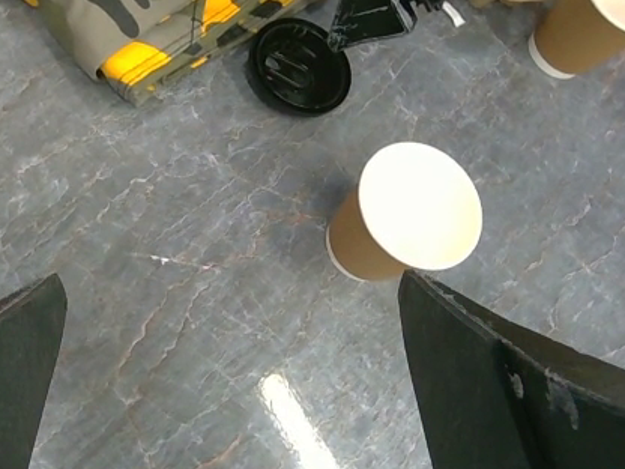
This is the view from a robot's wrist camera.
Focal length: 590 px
Width across the black lid near (299, 77), please. Give it in mm. Roughly is fine. Number only. 89
The black lid near (299, 77) is how far from the camera (mm)? Roughly is fine. Number only. 501
